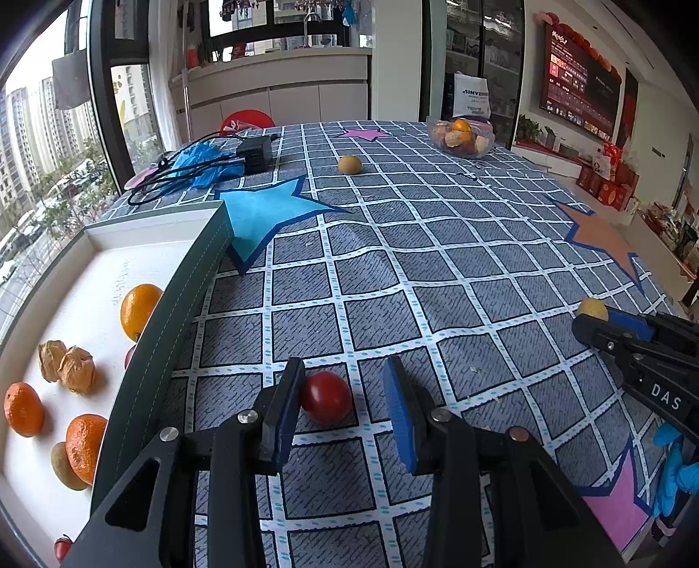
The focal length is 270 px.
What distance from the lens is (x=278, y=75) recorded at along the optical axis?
1061 millimetres

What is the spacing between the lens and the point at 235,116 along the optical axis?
101.2 centimetres

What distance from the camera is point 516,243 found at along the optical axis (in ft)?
0.66

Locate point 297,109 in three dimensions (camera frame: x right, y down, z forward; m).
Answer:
(-0.259, -1.070, 1.230)

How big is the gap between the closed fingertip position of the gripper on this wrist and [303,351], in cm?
2.2

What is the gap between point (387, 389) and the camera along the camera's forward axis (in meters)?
0.11

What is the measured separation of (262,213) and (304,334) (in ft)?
0.48

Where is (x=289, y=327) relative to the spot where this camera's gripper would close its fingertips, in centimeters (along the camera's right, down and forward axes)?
(-2.9, -1.9, 1.6)

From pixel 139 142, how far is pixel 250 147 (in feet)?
5.01

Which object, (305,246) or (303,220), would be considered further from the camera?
(303,220)

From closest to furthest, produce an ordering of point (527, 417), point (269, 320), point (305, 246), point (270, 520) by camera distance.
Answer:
1. point (270, 520)
2. point (527, 417)
3. point (269, 320)
4. point (305, 246)

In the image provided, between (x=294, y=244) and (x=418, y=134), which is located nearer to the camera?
(x=294, y=244)

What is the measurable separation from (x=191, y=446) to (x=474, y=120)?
1.96 m

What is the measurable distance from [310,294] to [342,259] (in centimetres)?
3.8

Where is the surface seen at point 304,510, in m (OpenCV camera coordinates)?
(-0.016, 0.085, 0.082)

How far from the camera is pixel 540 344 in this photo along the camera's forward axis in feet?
0.43

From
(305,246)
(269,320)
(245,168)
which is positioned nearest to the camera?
(269,320)

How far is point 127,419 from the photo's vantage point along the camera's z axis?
0.265ft

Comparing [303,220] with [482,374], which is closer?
[482,374]

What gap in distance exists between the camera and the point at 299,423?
0.11 metres

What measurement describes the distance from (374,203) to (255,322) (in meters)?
0.16

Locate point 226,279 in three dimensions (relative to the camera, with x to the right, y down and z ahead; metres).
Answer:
(-0.081, -0.013, 0.175)

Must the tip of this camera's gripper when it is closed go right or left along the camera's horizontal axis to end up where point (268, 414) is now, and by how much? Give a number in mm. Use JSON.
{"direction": "left", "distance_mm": 23}

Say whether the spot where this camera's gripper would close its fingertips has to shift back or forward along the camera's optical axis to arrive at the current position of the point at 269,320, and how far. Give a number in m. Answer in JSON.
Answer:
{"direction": "forward", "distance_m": 0.019}

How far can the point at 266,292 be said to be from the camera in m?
0.17

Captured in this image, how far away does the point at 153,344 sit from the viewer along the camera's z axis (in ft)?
0.35

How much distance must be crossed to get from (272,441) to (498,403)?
0.11 metres
